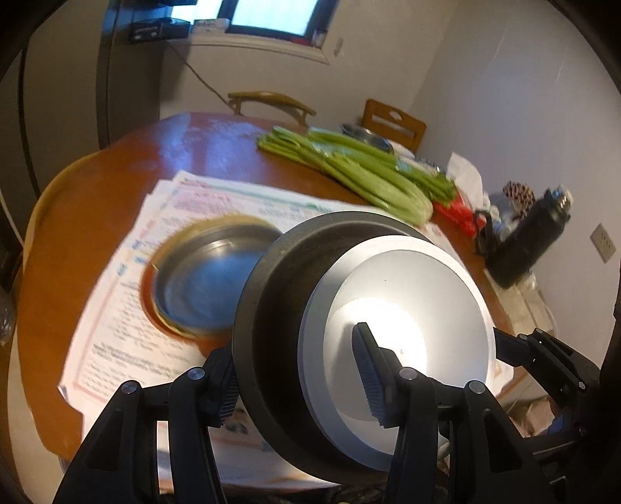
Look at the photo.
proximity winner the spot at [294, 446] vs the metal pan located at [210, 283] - the spot at [294, 446]
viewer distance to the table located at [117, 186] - 0.293 m
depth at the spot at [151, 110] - 0.880 m
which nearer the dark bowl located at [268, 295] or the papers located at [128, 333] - the dark bowl
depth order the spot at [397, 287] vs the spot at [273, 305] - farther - the spot at [397, 287]
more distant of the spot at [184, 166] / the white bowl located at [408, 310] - the spot at [184, 166]
